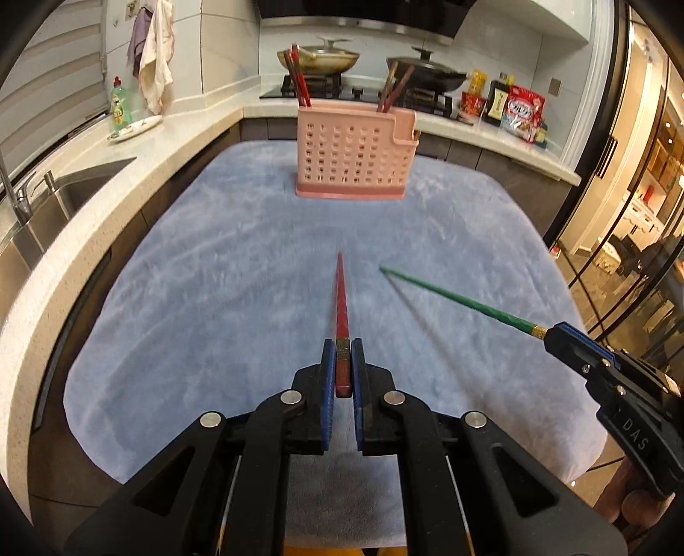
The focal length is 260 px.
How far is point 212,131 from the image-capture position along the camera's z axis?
518 millimetres

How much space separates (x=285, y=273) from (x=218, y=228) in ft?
0.437

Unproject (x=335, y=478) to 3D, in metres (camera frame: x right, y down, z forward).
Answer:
(-0.006, 0.160, 0.165)

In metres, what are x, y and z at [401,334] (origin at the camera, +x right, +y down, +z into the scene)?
(0.060, 0.058, 0.262)

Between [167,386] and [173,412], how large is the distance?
27mm

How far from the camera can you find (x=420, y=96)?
2.761 feet

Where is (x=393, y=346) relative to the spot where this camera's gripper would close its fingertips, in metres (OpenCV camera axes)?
(0.050, 0.033, 0.121)

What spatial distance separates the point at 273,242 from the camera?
328mm

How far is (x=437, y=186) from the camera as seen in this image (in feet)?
1.596

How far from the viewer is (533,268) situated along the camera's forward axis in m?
0.361

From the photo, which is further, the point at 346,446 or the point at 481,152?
the point at 481,152

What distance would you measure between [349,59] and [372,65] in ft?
1.155

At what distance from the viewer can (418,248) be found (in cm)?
35.2

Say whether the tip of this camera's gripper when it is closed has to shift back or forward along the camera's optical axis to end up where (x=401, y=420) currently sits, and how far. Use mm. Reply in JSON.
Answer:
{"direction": "back", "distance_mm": 59}

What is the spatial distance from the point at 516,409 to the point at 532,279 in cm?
22.6

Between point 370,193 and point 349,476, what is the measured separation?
391 millimetres

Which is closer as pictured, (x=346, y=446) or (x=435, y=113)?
(x=346, y=446)

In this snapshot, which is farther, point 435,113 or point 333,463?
point 435,113

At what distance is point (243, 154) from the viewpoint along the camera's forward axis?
1.665ft

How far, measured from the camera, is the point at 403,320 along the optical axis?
0.273 m

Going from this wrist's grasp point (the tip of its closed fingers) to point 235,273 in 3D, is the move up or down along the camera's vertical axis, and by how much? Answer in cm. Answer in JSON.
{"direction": "up", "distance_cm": 3.9}

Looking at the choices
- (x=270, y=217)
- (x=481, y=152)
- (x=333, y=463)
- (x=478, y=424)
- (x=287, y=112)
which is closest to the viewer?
(x=478, y=424)

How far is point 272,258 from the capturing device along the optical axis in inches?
12.17

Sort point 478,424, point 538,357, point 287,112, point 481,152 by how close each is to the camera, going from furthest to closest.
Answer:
point 481,152 → point 287,112 → point 538,357 → point 478,424

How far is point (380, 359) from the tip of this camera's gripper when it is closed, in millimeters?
124

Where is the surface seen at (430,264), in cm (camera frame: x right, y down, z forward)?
(11.5, -1.7, 33.4)

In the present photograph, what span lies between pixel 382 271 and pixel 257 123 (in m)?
0.698
